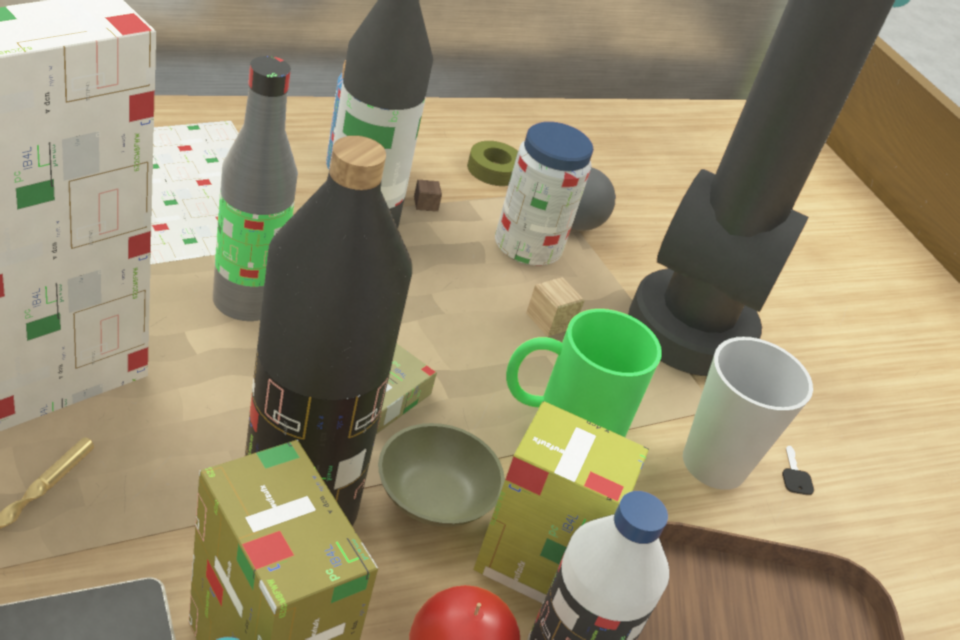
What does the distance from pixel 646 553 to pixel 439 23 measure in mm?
823

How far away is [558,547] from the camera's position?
0.751 meters

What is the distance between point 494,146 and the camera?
1.207m

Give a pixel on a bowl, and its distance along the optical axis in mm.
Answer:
(440,474), 854 mm

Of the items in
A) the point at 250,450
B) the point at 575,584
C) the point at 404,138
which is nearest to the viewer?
the point at 575,584

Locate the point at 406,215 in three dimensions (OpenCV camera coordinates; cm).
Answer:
(-7.4, -10.6, 110.6)

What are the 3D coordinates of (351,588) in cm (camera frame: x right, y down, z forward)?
(-7.0, 14.6, 59.4)

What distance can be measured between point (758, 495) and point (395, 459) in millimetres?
312

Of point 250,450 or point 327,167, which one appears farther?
point 327,167

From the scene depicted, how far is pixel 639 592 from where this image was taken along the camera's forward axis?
0.662m

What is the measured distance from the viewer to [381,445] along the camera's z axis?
869mm

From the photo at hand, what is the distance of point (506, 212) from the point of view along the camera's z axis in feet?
3.497

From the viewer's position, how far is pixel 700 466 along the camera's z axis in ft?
2.979

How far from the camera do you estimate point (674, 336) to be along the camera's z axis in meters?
0.997

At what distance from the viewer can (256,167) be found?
2.773 feet

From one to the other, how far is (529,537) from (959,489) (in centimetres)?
45.5

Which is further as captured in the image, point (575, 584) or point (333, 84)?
point (333, 84)

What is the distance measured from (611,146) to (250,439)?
70.2cm
